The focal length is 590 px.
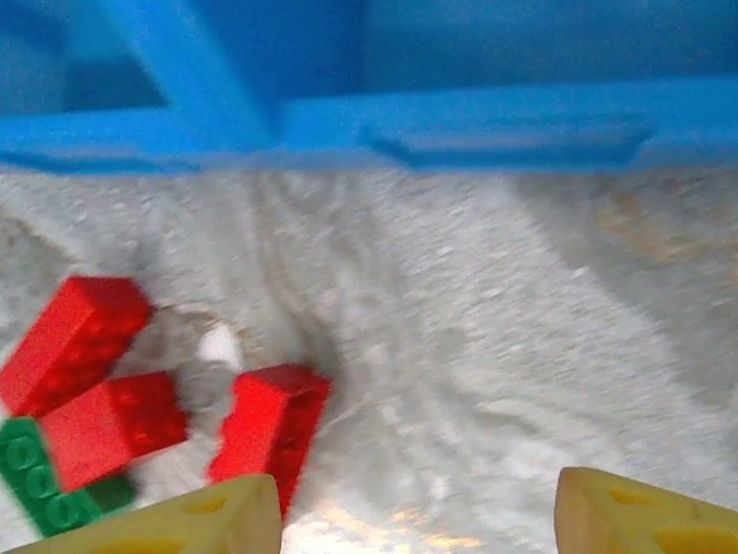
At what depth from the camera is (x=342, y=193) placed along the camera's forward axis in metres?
0.225

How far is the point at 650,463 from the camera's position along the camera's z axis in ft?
0.583

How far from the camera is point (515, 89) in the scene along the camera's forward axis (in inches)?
5.67

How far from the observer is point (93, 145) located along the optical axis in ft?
0.666

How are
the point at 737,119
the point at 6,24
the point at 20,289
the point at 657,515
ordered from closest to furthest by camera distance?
the point at 657,515 < the point at 737,119 < the point at 6,24 < the point at 20,289

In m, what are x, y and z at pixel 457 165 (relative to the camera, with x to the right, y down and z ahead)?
(0.027, -0.034, 0.179)

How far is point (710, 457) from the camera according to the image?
0.171m

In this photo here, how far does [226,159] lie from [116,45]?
12.0 cm

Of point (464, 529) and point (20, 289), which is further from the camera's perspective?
point (20, 289)

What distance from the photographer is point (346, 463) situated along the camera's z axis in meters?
0.220

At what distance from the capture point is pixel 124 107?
26.5 cm

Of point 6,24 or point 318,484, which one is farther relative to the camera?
point 6,24

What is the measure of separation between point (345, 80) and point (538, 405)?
0.426 feet

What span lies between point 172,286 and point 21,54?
0.385 feet

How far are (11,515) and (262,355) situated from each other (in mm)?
163

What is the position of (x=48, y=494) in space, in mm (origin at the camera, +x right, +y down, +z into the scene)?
(-133, 90, 251)

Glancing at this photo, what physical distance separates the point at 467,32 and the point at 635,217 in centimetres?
8.7

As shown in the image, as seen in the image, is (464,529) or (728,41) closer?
(728,41)

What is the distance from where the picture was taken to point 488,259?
201 millimetres

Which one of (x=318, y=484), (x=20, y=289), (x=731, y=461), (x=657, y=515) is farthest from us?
(x=20, y=289)

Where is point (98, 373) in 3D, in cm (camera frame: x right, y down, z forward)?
(-11.6, 4.2, 26.0)

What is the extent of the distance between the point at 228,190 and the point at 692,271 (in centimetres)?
17.7

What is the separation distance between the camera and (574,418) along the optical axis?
0.615 ft
